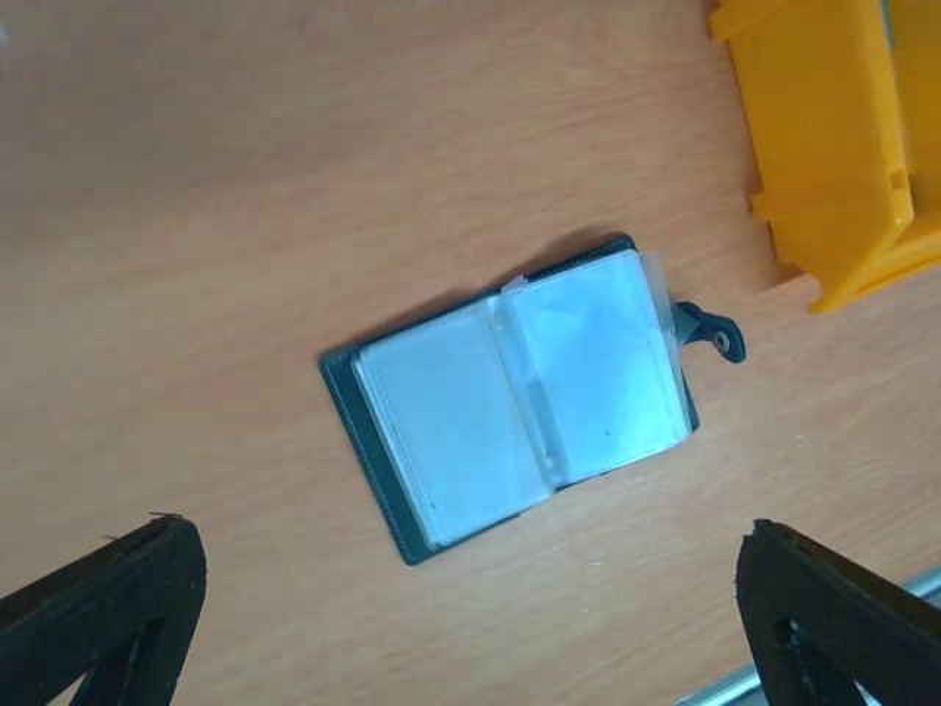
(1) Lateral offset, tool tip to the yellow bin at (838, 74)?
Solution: Right by 145 millimetres
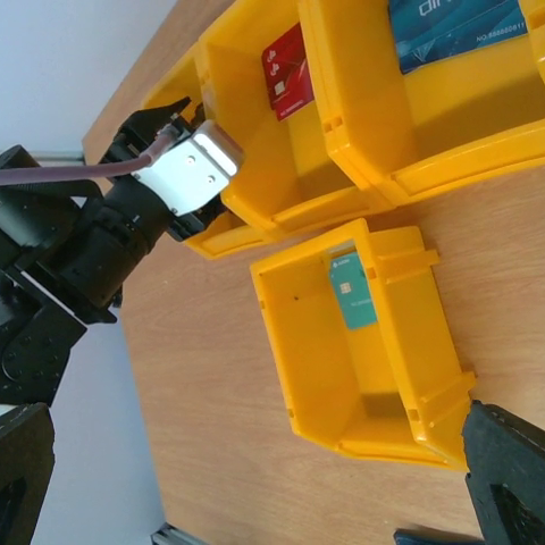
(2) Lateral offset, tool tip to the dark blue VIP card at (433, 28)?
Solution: Right by 115 millimetres
